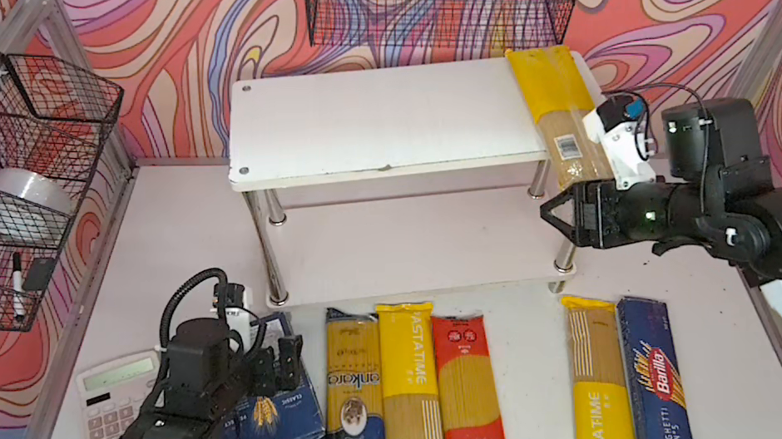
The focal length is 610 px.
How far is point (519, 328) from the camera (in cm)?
98.1
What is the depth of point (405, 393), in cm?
89.6
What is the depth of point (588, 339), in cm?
94.4
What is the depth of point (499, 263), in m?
0.996
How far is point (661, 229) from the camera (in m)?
0.551
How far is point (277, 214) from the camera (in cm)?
103.7
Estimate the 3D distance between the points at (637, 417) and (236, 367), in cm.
57.5
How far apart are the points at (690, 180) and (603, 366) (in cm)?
47.7
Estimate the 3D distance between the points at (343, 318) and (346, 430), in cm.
18.5
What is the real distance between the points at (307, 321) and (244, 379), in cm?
26.8
